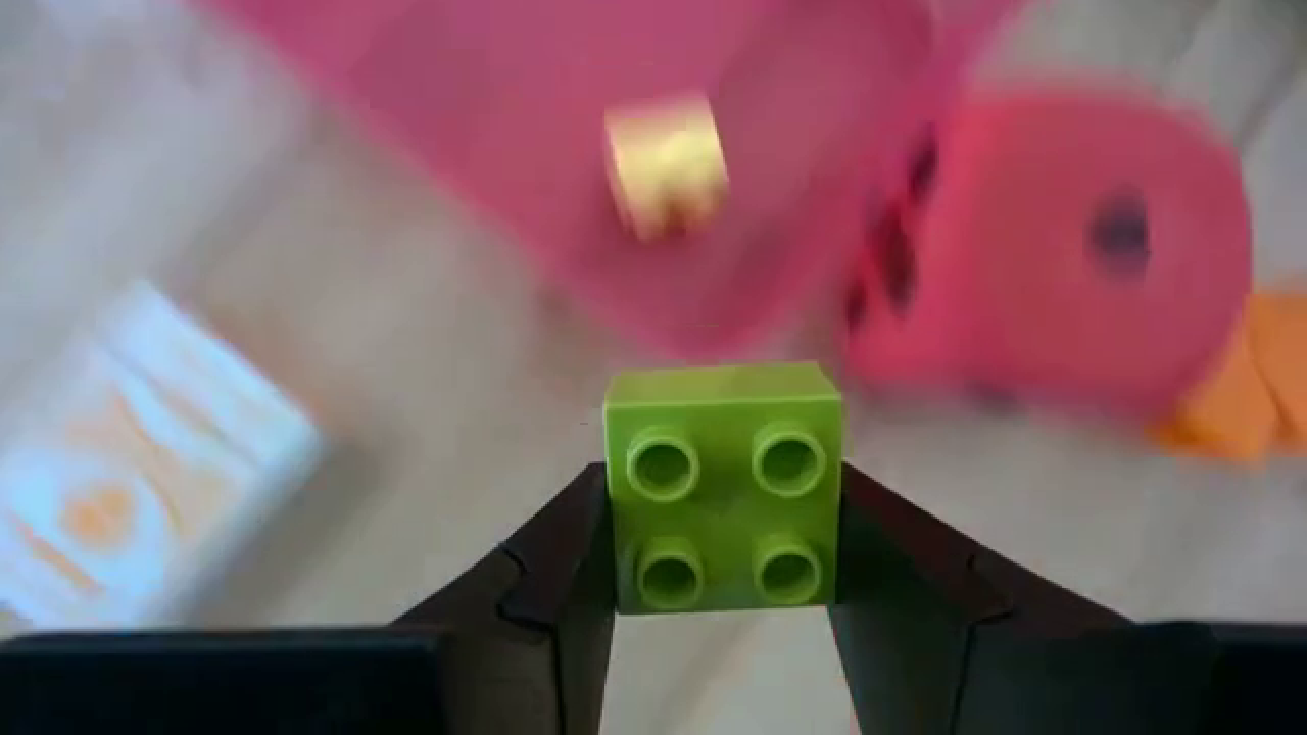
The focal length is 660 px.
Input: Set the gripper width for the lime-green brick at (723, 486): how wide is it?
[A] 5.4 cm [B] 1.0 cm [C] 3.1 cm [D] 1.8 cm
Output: C
